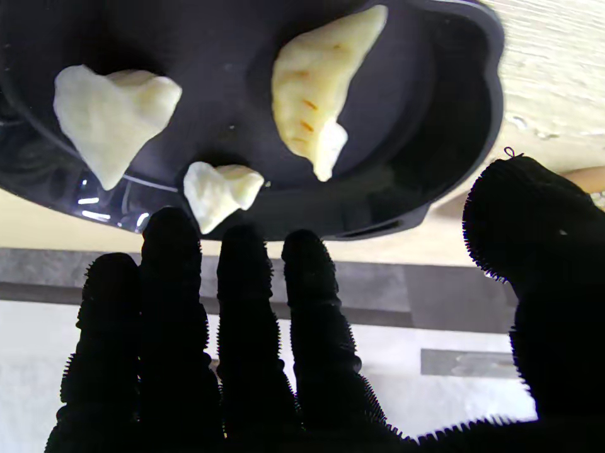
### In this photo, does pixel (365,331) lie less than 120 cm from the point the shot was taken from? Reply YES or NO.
YES

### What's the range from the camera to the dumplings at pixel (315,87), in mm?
About 125 mm from the camera.

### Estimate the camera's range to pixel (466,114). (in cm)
That's 13.7 cm.

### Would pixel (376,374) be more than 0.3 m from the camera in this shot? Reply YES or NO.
YES

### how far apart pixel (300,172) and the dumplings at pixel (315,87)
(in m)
That's roughly 0.089 m.

